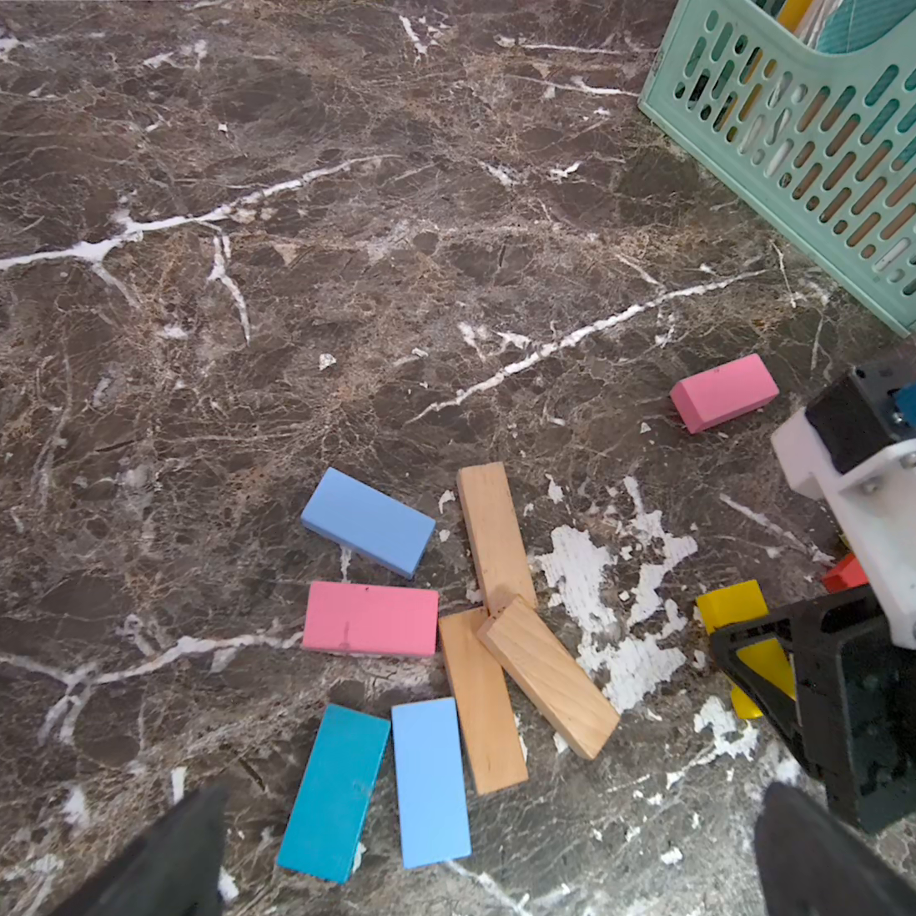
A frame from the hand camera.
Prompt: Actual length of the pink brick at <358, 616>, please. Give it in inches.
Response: 2.4 inches

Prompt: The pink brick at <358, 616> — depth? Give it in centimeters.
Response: 26.2 centimeters

